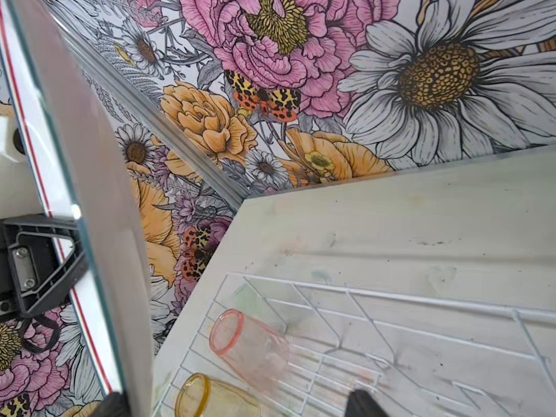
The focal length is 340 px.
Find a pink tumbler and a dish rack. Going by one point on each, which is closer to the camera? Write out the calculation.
Pink tumbler: at (253, 347), depth ≈ 46.5 cm
Dish rack: at (506, 388), depth ≈ 31.1 cm
Comparison: 31.1 < 46.5
Answer: dish rack
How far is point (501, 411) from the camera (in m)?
0.303
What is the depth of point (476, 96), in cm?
43.3
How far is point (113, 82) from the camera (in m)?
0.853
